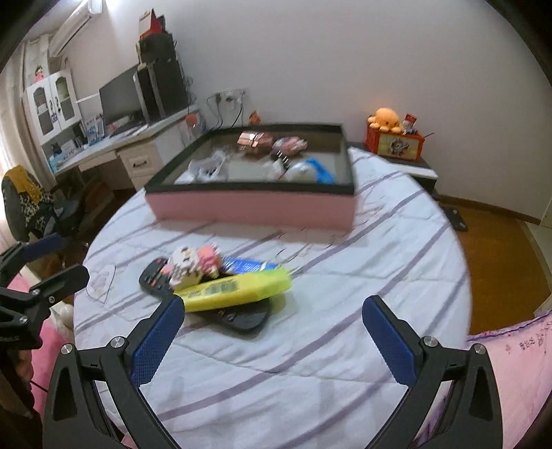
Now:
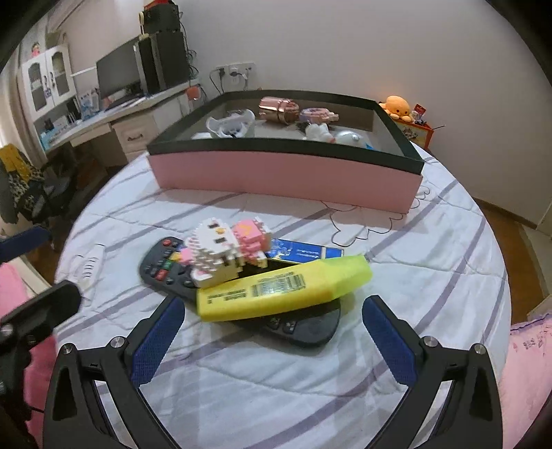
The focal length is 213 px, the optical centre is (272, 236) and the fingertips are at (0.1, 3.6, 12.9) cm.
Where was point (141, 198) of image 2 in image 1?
[142, 227]
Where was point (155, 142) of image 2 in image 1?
[149, 184]
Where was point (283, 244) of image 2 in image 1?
[235, 261]
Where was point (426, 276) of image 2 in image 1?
[357, 284]
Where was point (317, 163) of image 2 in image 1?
[270, 196]
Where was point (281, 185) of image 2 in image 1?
[243, 215]
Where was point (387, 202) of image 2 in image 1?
[331, 222]
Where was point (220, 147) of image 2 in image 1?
[196, 188]
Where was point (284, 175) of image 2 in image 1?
[243, 208]
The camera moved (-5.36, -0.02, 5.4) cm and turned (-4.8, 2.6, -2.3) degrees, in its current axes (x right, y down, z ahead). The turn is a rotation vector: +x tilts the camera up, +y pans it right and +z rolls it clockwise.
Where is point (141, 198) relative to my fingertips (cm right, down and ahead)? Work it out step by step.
Match in image 1: (142, 227)
Lens distortion: too large to triangulate
Depth by eye ≈ 21.5 cm
Right of the camera ≈ -15.4 cm
Down from the camera ≈ -4.5 cm
Offset = (right, down, depth) − fingertips = (-15.4, -4.5, 21.5) − (0.1, 3.6, 12.9) = (-15.5, -8.1, 8.6) cm
Would closing now pinch that exact spot? no
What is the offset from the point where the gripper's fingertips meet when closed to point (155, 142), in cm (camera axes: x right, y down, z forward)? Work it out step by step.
Match in image 1: (149, 184)
Lens distortion: large, but it has little effect on this depth
Without the rotation = (149, 184) rotated by (4.8, -2.6, 2.3) degrees = (135, 157)
Parallax in x = 135 − 155 = -20 px
Pixels from centre = 135 − 272 = -137 px
Depth = (focal length × move right − pixels from centre × move ahead) ÷ parallax = (213 × (-5.36) − (-137) × 5.4) ÷ (-20) = (-1141.68 − (-739.8)) ÷ (-20) = -401.88 ÷ (-20) = 20.1 cm
Right of the camera ≈ -13.5 cm
Down from the camera ≈ -10.9 cm
Offset = (right, down, depth) − fingertips = (-13.5, -10.9, 20.1) − (0.1, 3.6, 12.9) = (-13.6, -14.5, 7.2) cm
Would closing now pinch that exact spot? no
